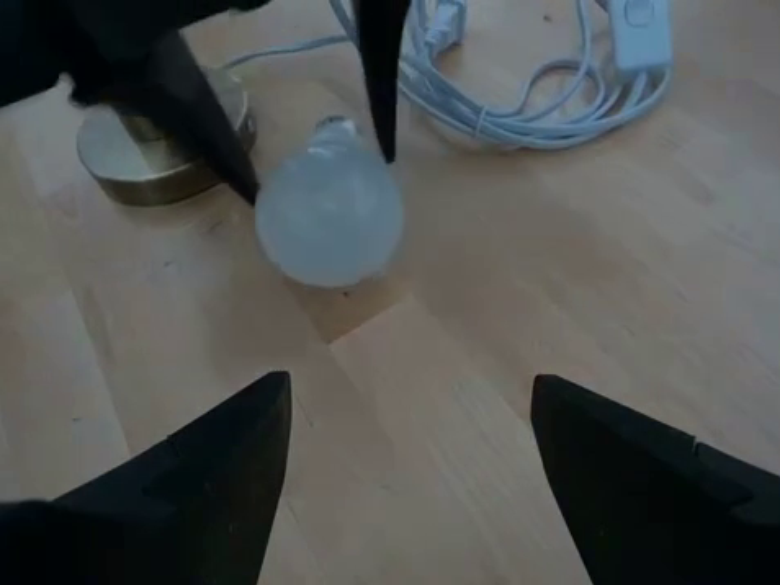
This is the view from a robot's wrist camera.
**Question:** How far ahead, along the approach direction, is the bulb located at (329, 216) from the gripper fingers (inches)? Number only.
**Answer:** 4.3

